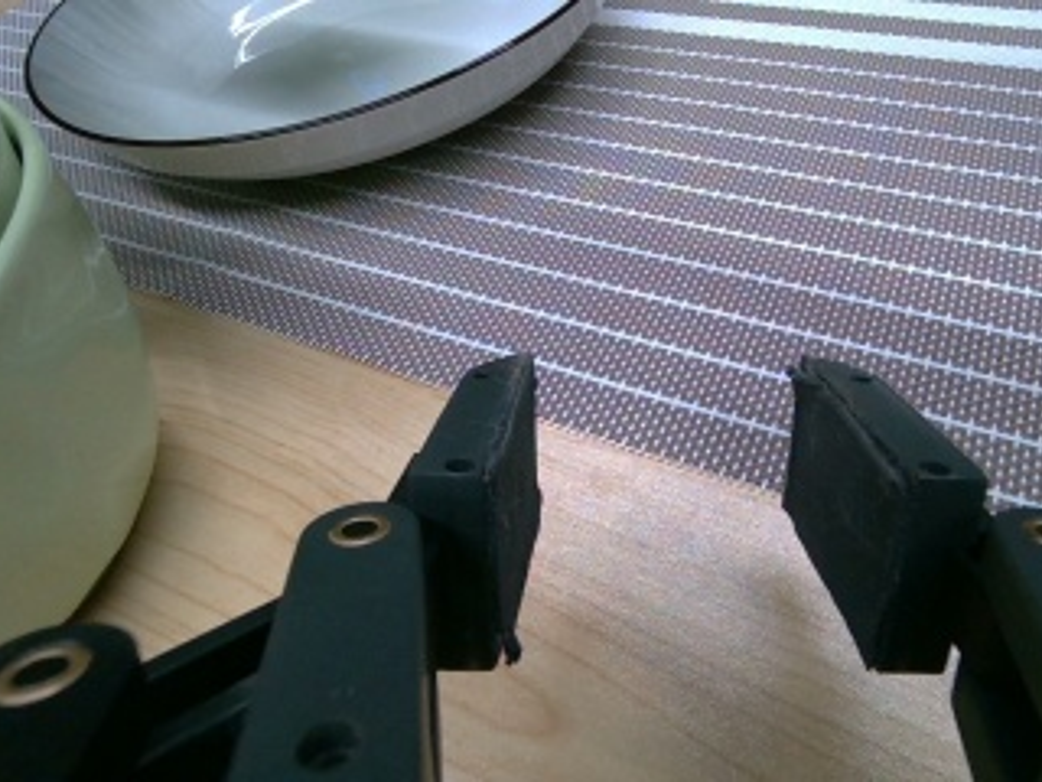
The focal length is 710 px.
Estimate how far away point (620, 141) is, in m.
0.197
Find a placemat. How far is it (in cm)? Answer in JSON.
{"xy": [890, 187], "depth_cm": 17.2}
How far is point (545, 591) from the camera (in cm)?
12.2
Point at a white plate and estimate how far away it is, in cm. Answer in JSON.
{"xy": [223, 89], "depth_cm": 23.1}
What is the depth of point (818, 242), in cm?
16.4
